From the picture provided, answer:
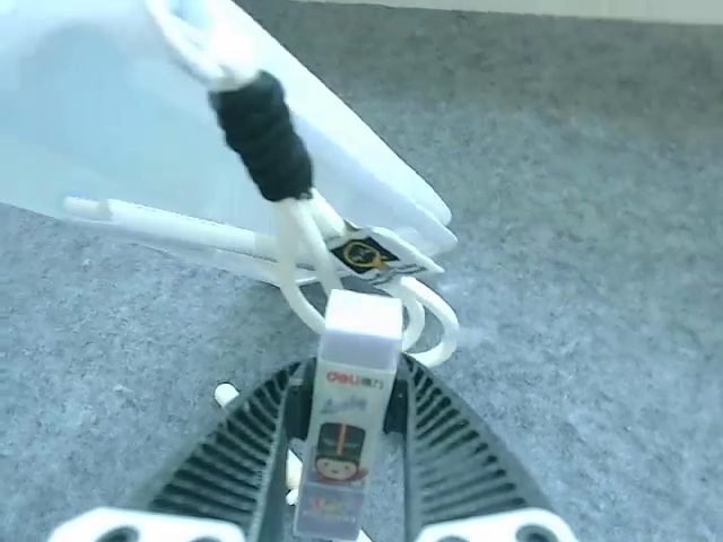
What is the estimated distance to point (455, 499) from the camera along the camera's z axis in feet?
0.27

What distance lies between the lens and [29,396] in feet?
1.03

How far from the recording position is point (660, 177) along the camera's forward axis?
301mm

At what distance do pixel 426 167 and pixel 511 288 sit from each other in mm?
111

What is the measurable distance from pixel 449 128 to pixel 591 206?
4.58 inches

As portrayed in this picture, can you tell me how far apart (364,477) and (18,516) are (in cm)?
25.5

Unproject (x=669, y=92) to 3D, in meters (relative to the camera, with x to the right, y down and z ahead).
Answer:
(0.193, -0.118, 0.335)

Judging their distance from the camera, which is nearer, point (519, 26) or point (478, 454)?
point (478, 454)

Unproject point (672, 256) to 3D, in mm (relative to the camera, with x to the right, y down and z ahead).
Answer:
(158, -8, 272)

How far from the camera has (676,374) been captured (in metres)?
0.24

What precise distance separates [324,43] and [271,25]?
0.244 ft

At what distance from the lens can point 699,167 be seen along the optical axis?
299 mm

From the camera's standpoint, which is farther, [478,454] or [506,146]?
[506,146]

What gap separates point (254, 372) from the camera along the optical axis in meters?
0.29

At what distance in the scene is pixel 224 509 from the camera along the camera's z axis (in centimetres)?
8.0

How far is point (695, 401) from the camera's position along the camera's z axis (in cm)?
23.1

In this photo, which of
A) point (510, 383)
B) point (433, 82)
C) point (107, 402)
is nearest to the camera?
point (510, 383)
